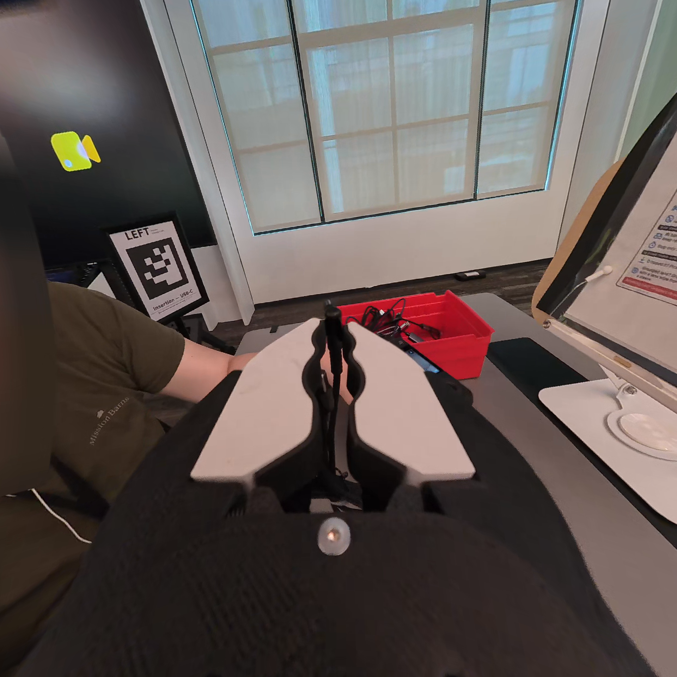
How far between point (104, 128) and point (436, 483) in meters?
1.762

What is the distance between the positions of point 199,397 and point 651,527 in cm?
61.8

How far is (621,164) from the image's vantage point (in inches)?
14.00

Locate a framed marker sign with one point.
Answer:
(157, 267)

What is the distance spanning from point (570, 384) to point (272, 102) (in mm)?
2988

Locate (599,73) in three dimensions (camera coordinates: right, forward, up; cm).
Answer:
(217.1, 236.5, 220.9)

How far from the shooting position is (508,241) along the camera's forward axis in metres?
3.018

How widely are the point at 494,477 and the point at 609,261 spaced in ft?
1.423

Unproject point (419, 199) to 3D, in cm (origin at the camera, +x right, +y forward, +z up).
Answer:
(81.1, 283.5, 139.2)

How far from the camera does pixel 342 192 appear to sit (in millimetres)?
2757

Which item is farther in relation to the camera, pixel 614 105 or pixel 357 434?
pixel 614 105

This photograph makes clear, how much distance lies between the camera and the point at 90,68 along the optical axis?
110.0 cm

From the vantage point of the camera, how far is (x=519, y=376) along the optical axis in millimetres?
520

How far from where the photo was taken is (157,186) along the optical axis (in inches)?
51.10

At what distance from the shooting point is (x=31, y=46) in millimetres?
1059

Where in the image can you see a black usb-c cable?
(332, 344)

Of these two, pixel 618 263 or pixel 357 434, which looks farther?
pixel 618 263

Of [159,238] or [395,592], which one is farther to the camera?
[159,238]

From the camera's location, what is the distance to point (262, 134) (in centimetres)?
249.3
